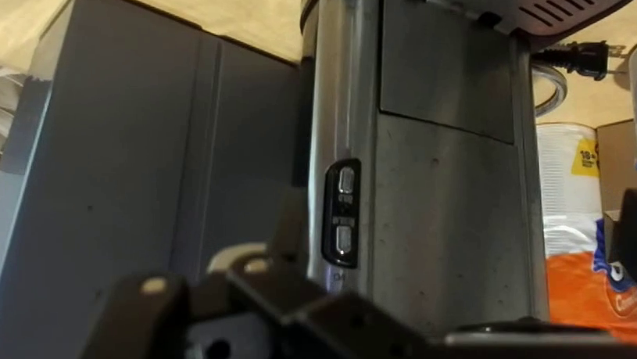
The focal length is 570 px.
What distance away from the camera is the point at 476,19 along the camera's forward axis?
1.163 feet

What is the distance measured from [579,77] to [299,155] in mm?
275

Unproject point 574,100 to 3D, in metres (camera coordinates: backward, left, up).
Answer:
(-0.511, -0.236, 0.073)

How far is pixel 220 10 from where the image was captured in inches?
16.02

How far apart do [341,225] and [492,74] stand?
5.86 inches

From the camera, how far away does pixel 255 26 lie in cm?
42.6

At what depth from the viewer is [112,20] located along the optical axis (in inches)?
15.21

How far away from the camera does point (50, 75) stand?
365 millimetres

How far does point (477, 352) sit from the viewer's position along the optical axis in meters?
0.093

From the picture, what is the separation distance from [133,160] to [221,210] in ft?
0.227

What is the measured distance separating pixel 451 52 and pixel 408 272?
0.452ft

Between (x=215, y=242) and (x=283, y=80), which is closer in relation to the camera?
(x=215, y=242)

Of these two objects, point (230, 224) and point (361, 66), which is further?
point (230, 224)

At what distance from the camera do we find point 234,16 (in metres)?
0.413

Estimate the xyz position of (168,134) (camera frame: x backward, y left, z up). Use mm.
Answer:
(-393, 101, 31)

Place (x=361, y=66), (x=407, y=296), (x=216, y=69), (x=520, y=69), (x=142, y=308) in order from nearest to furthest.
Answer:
(x=142, y=308), (x=407, y=296), (x=361, y=66), (x=520, y=69), (x=216, y=69)

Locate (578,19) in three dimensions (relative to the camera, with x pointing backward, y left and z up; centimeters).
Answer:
(-34.7, -16.4, 10.0)

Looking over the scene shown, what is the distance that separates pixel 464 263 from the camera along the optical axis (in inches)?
12.28

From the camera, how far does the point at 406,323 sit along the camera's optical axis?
29.0 centimetres

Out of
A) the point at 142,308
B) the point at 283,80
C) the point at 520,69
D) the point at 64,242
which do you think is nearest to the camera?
the point at 142,308

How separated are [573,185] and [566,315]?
12.4 centimetres

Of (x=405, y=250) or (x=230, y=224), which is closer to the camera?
(x=405, y=250)

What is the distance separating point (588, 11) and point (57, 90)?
0.327 meters
